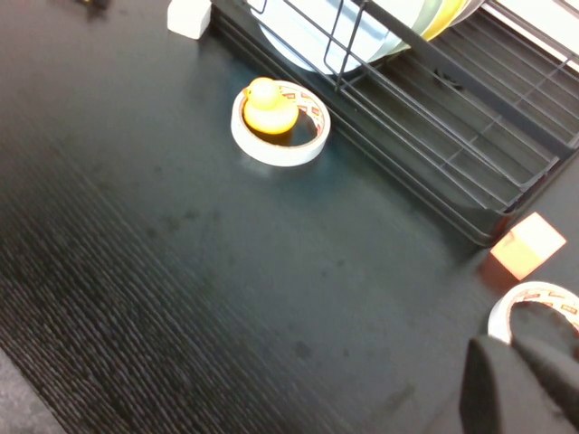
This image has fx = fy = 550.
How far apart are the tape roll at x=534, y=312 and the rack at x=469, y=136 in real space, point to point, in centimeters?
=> 18.9 cm
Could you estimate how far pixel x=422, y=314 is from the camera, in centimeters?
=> 45.0 cm
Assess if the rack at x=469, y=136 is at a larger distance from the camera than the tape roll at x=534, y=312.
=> yes
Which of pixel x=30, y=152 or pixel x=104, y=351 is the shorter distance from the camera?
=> pixel x=104, y=351
